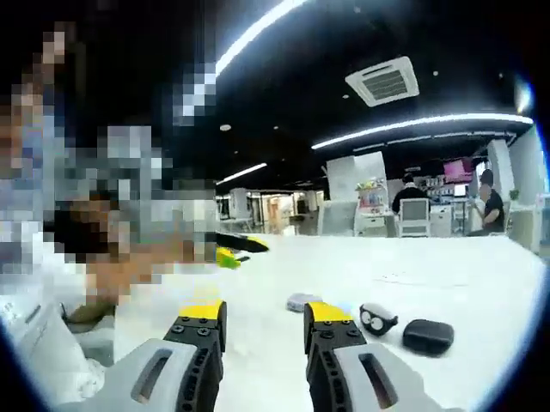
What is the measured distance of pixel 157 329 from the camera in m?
0.25

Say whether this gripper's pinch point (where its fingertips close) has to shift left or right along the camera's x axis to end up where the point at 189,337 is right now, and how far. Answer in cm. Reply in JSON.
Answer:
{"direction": "left", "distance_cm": 4.7}

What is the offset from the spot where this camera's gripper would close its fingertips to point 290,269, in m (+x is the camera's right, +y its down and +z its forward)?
(0.069, 0.124, 0.481)

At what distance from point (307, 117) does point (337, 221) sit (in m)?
2.27

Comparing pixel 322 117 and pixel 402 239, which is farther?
pixel 322 117

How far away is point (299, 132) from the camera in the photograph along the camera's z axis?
3494 millimetres

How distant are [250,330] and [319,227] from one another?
53.28 inches

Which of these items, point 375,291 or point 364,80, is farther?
point 364,80

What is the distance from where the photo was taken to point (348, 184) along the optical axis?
4.99m

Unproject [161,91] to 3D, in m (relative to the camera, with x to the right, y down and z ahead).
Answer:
(-1.479, -1.751, 1.744)

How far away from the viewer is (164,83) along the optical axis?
1618mm

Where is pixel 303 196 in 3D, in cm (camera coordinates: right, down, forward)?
(115.7, -65.2, 574.8)

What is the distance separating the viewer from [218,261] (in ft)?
0.95

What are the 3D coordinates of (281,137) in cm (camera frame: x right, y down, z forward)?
(30.1, -175.3, 372.7)

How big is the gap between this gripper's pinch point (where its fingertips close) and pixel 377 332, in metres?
0.21

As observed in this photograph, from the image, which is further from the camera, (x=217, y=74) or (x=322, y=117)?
(x=322, y=117)

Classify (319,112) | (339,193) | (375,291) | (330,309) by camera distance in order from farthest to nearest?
(339,193) → (319,112) → (375,291) → (330,309)

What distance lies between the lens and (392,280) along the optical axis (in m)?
0.38

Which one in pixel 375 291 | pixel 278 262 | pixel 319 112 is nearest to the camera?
pixel 375 291

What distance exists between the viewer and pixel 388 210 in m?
3.18

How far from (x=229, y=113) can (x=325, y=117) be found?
170.8 cm

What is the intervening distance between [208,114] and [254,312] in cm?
311.0

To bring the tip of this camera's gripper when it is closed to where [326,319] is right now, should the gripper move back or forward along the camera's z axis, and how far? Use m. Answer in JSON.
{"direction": "back", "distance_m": 0.051}

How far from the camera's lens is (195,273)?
616 mm

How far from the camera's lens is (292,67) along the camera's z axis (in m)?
1.65

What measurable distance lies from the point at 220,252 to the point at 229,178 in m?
5.44

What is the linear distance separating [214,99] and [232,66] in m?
0.72
